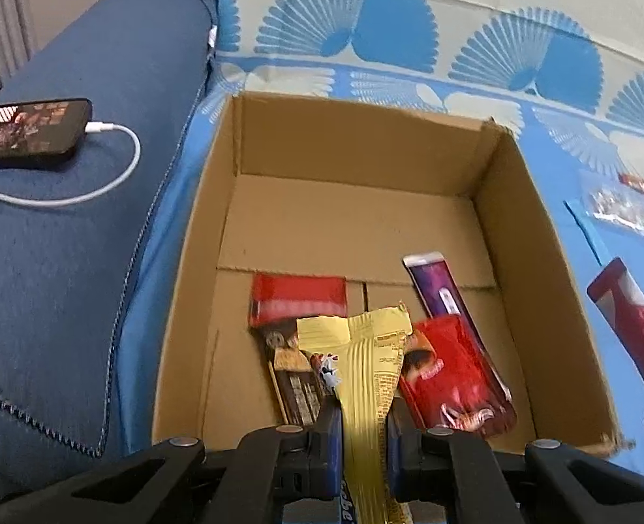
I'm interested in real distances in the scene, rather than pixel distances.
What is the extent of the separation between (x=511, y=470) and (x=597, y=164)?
0.708 m

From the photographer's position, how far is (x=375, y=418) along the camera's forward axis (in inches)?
5.14

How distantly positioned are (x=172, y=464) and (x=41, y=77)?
1.511 feet

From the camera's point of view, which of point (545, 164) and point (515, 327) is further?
point (545, 164)

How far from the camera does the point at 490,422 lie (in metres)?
0.343

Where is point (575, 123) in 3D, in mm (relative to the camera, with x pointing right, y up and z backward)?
(418, 238, -709)

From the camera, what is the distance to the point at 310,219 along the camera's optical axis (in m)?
0.483

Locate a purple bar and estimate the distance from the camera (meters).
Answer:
(438, 291), 0.428 meters

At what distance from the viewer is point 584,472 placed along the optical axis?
77 mm

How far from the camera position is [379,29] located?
0.662 metres

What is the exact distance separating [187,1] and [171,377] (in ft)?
1.757

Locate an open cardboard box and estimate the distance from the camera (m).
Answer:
(536, 272), 0.385 m

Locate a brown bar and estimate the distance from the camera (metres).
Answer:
(295, 376), 0.351 metres

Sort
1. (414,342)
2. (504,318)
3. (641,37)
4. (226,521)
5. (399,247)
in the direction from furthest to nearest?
(641,37), (399,247), (504,318), (414,342), (226,521)

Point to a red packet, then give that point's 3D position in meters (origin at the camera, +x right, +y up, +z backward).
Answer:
(455, 376), at (0.104, -0.090, -0.365)

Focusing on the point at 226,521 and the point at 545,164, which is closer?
the point at 226,521

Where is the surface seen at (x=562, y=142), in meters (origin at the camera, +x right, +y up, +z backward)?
(0.370, 0.192, -0.675)

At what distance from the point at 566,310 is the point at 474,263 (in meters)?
0.140

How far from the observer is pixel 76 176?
1.079 ft

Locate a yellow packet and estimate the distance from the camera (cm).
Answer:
(367, 363), 14.1 cm

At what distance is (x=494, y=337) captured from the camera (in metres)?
0.412

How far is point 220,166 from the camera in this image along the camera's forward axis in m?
0.422
